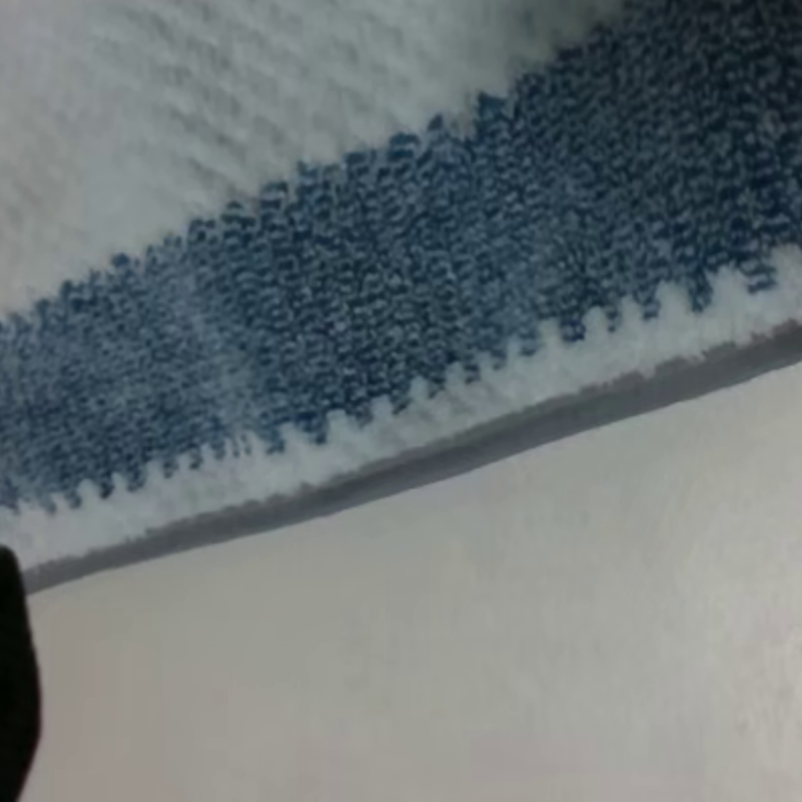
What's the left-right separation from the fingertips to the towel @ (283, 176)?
In the left-right direction, the towel @ (283, 176) is displaced from the claw by 0.039 m left.
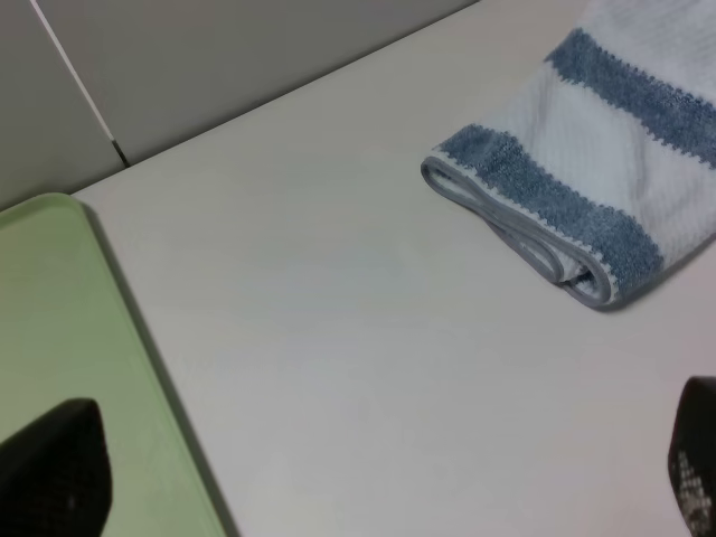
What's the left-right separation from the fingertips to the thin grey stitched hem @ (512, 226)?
In the left-right direction, the thin grey stitched hem @ (512, 226) is displaced from the claw by 0.103 m right.
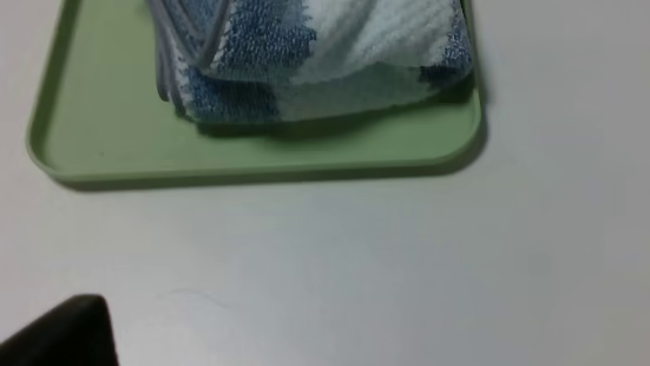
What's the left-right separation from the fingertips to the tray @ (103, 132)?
In the left-right direction, the tray @ (103, 132) is displaced from the claw by 0.164 m left.
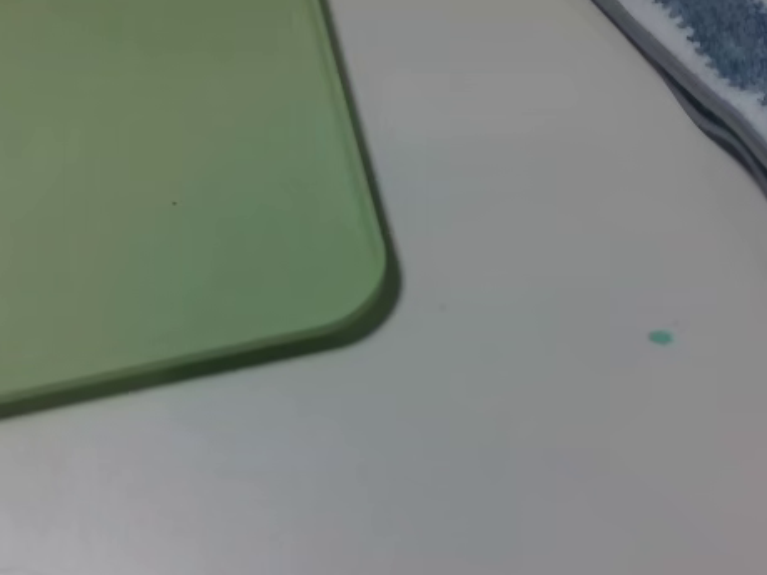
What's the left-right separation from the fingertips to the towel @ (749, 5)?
In the left-right direction, the towel @ (749, 5) is displaced from the claw by 0.185 m right.
